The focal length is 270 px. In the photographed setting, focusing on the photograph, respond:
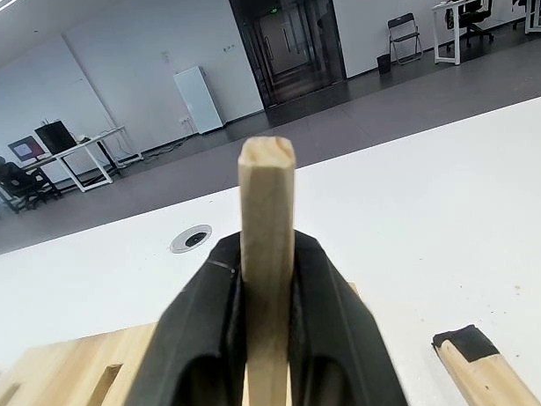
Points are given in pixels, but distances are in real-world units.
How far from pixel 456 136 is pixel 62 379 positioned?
19.13 inches

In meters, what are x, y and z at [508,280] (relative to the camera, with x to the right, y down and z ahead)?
(0.155, 0.051, 0.171)

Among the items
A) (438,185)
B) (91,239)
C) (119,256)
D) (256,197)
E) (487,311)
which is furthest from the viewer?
(91,239)

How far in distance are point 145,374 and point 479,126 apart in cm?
46.1

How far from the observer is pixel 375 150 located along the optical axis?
41.6 centimetres

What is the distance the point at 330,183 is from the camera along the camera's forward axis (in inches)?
14.37

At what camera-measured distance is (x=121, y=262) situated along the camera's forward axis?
35.7 cm

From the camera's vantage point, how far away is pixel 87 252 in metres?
0.43

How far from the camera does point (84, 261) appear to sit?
0.40m

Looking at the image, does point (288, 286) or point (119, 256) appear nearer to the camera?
point (288, 286)

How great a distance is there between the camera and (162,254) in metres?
0.34

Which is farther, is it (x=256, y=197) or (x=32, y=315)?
(x=32, y=315)

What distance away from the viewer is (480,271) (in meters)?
0.18

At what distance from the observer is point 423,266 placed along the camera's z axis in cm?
19.8

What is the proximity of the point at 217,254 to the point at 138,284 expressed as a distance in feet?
0.90

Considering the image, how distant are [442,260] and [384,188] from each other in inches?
4.98

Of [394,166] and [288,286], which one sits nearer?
[288,286]

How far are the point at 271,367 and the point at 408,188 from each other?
27.5 centimetres

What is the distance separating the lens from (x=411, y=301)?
0.18 meters

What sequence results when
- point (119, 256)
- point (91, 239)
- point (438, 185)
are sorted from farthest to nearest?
point (91, 239) > point (119, 256) > point (438, 185)

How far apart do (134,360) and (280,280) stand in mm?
168

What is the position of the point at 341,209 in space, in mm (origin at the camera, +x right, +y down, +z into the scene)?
(81, 7, 302)

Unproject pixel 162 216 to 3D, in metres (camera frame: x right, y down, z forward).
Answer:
(-0.187, 0.023, 0.461)
